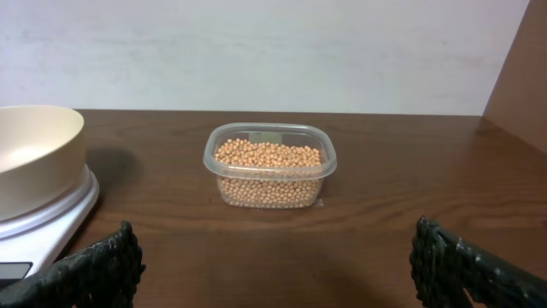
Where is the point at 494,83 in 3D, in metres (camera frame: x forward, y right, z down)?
(0.625, 0.508, -0.157)

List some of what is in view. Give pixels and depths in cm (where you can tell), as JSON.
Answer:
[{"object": "bowl", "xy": [35, 154]}, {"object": "scale", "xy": [59, 213], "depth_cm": 28.9}, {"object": "clear tub", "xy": [269, 167]}]

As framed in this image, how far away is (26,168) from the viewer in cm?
23.8

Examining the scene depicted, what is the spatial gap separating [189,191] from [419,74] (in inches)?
21.18

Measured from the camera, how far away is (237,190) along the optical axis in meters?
0.330

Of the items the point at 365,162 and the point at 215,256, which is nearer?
the point at 215,256

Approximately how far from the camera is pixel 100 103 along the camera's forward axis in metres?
0.583

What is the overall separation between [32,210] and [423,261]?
0.339 metres

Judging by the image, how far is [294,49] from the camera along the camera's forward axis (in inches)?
21.93

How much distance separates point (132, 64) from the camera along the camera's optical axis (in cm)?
54.8

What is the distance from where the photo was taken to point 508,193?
397mm

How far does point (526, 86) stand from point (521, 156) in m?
0.163

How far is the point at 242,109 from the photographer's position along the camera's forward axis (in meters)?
0.614

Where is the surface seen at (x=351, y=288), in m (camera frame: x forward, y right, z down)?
(0.261, 0.076, 0.129)

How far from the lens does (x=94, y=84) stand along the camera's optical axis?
56.1 centimetres

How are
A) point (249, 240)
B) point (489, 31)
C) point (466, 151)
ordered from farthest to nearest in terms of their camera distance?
point (489, 31) > point (466, 151) > point (249, 240)

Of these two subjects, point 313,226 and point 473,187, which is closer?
point 313,226

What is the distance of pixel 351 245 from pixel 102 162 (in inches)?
15.04
